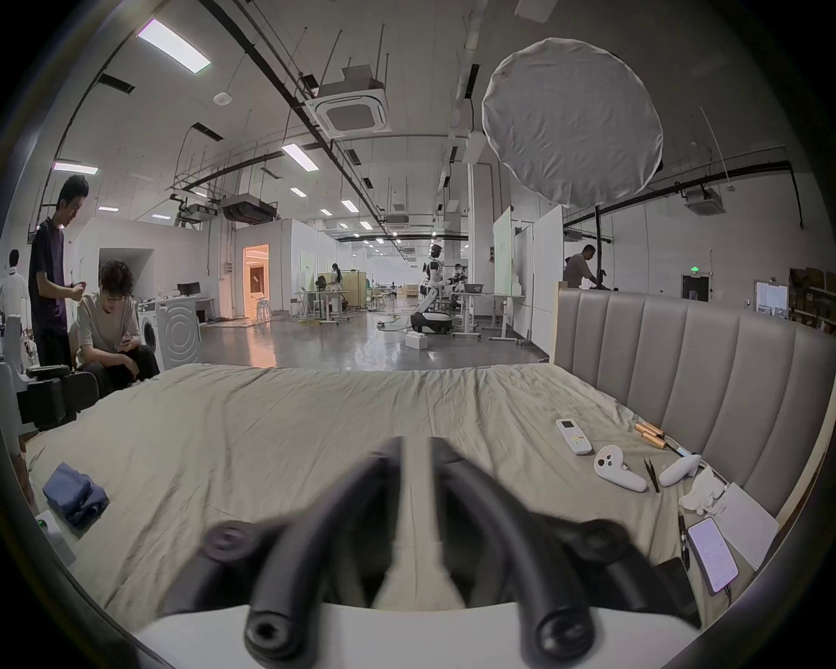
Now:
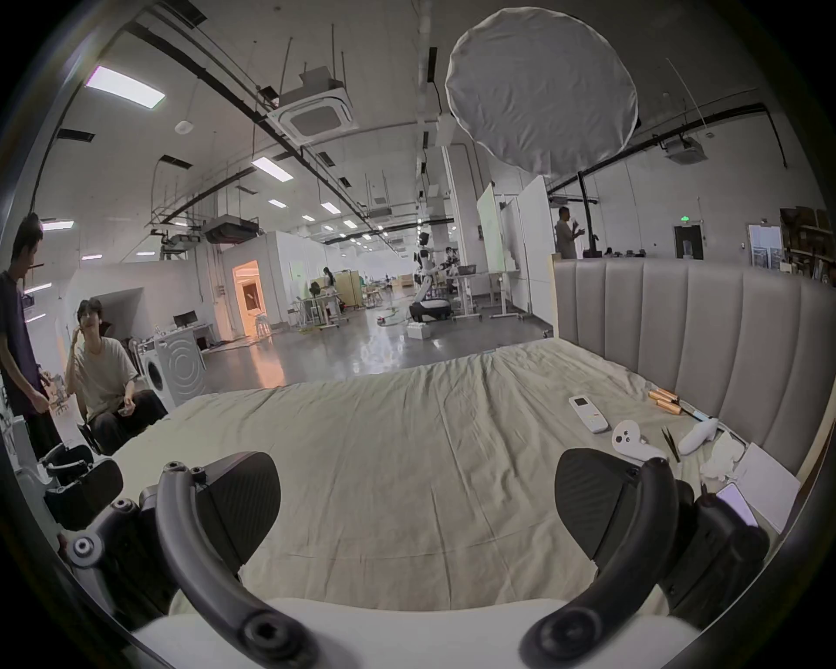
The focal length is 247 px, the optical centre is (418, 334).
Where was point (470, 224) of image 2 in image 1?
[483, 245]
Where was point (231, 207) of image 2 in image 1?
[253, 187]
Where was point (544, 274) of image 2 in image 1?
[548, 303]
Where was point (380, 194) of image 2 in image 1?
[400, 201]
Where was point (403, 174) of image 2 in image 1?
[426, 185]
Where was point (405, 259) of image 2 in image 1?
[413, 269]
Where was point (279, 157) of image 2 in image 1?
[308, 147]
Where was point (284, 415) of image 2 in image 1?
[273, 394]
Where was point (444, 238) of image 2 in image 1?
[456, 255]
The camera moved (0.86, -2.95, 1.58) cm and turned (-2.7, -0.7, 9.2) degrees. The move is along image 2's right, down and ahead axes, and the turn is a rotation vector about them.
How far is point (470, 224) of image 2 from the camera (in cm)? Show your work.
Match in image 1: (483, 245)
Lens distortion: too large to triangulate
Depth ≈ 534.7 cm
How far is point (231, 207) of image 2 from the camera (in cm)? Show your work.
Match in image 1: (253, 187)
Lens distortion: too large to triangulate
Depth ≈ 504.6 cm
